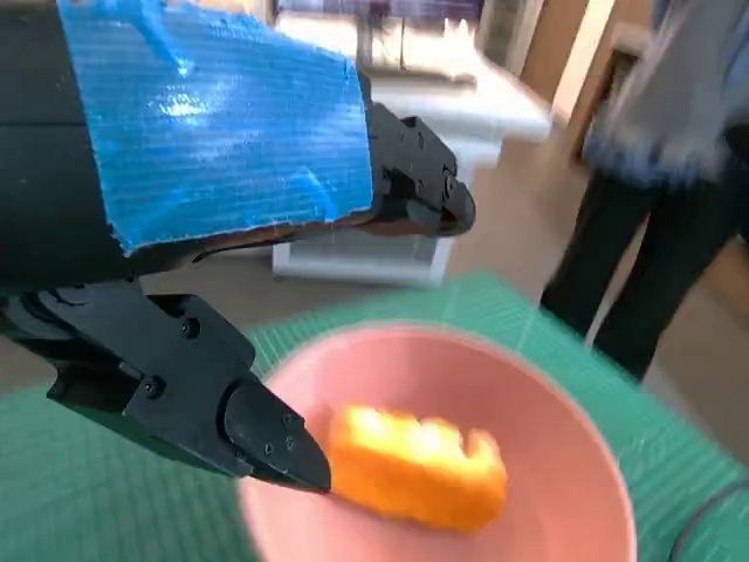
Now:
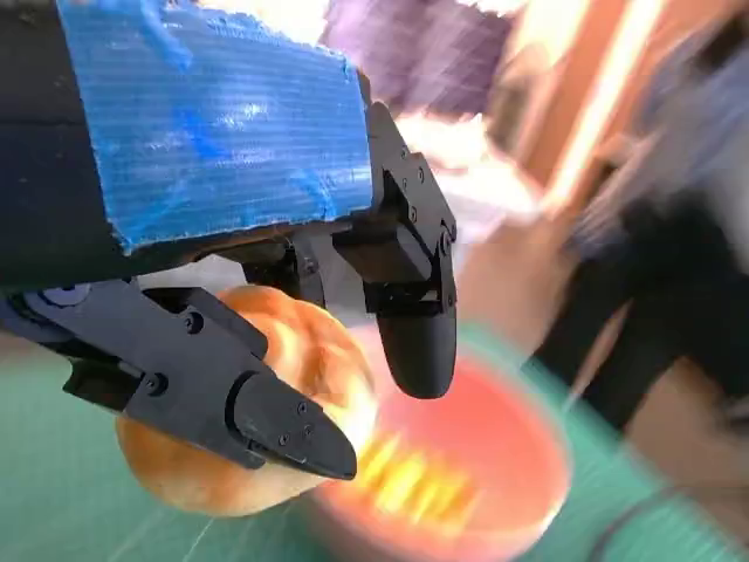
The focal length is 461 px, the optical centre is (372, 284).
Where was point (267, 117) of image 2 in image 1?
moved
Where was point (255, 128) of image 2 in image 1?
moved
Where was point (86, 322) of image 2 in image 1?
on the gripper
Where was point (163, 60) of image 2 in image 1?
on the gripper
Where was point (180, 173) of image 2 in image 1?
on the gripper
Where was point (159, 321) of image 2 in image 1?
on the gripper
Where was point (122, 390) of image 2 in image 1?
on the gripper
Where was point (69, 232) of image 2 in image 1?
on the gripper
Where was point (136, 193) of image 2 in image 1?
on the gripper
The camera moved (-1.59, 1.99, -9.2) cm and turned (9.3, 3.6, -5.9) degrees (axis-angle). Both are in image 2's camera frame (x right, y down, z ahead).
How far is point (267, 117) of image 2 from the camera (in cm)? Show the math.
In image 1: it moved, so can't triangulate
Depth: about 6.6 cm
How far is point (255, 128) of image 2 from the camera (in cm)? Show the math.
In image 1: it moved, so can't triangulate
Depth: about 6.5 cm
